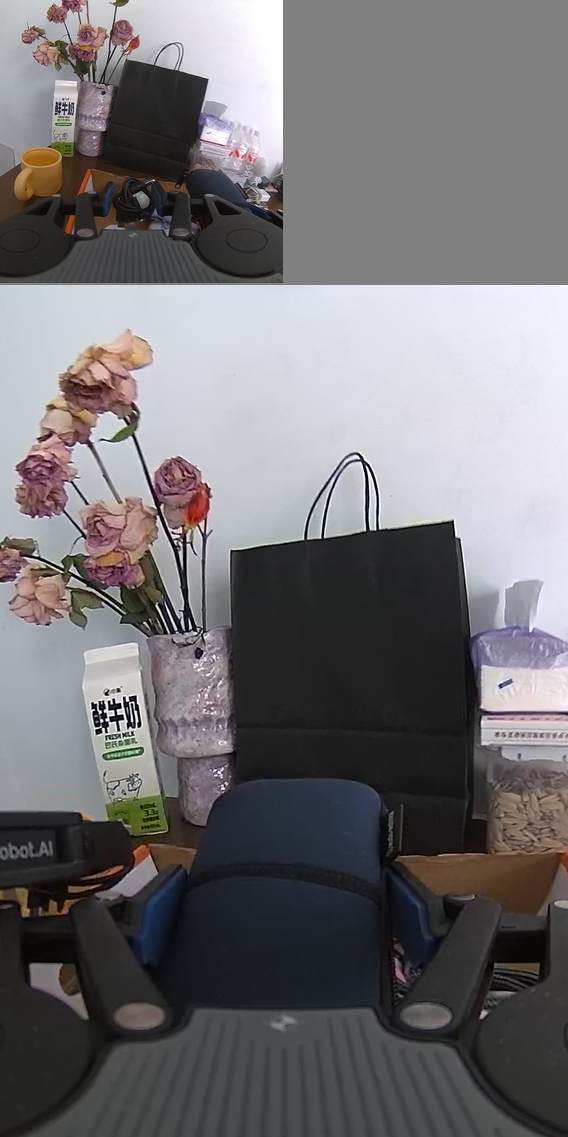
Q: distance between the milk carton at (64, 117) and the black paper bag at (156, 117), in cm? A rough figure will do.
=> 27 cm
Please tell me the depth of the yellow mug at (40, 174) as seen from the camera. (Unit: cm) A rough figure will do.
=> 26 cm
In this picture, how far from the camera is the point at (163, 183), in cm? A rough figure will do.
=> 34 cm
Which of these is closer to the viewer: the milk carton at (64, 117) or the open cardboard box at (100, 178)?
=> The open cardboard box
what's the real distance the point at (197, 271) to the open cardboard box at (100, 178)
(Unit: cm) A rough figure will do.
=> 30 cm
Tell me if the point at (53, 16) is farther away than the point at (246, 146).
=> No
